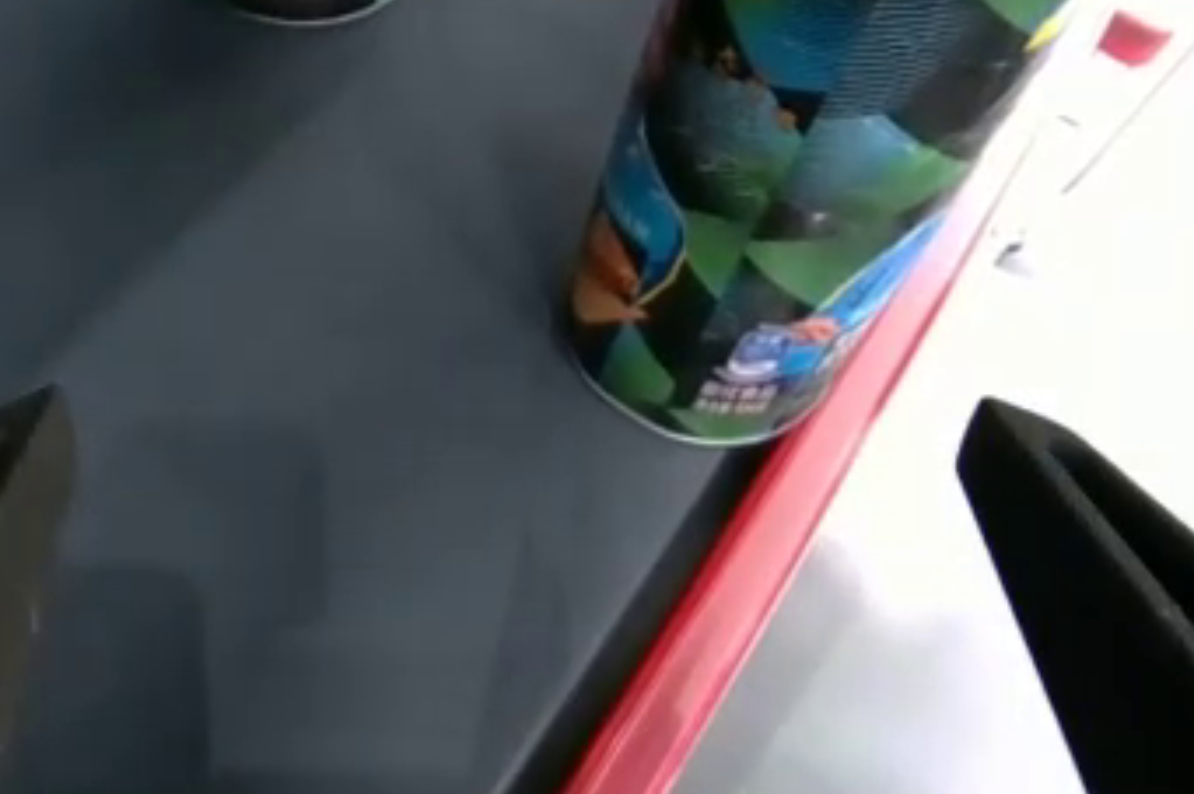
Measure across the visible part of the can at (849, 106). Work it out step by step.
Physical size ≈ 5.6 cm
Edges: (661, 16), (967, 163)
Size in pixels = √((967 - 661)² + (163 - 16)²) = 339 px
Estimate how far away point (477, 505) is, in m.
0.250
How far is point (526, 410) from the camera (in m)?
0.262
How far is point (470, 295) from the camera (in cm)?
27.6
